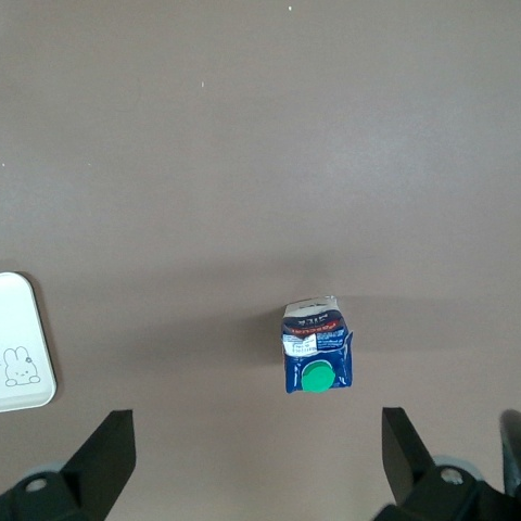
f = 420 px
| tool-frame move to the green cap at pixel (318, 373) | Right by 1.8 inches, down by 3.2 inches, forward by 9.8 inches |
